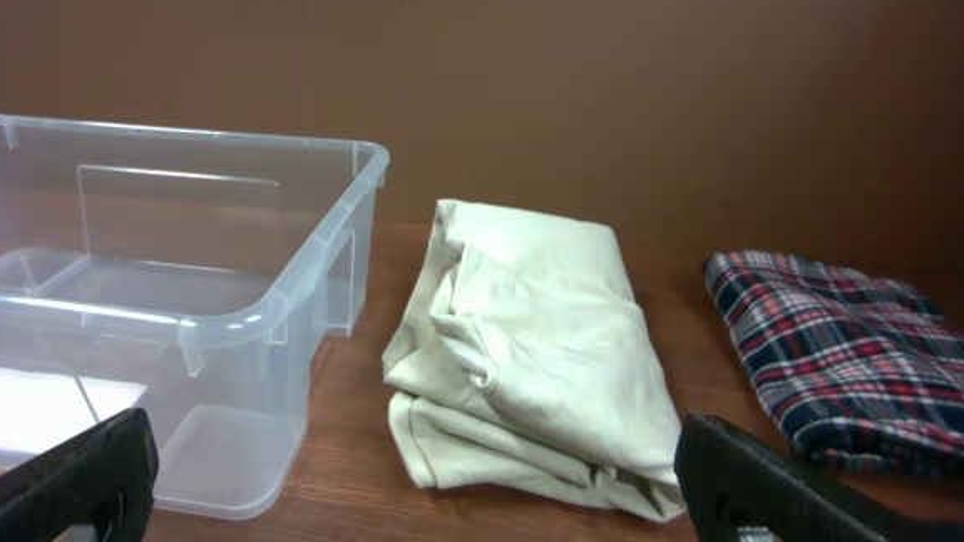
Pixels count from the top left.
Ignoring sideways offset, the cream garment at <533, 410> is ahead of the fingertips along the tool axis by 14.7 cm.
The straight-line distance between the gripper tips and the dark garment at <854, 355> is 39.2 cm.
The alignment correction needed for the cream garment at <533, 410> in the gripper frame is 5.2 cm right and 12.6 cm down.
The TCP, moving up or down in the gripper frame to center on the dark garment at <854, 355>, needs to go 15.0 cm down.
